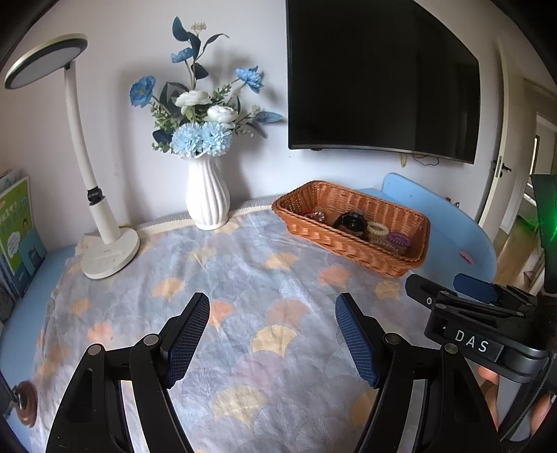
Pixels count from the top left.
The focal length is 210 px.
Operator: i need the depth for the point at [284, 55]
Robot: About 36.4 cm.
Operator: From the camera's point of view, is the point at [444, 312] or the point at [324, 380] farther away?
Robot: The point at [324, 380] is further.
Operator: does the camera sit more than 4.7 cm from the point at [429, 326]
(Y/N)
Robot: Y
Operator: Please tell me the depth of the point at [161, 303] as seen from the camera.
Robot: The point at [161, 303] sits about 28.9 cm away.
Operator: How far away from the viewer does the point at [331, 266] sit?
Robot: I'd say 35.4 cm.
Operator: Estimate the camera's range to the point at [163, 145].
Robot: It's roughly 33.4 cm from the lens.
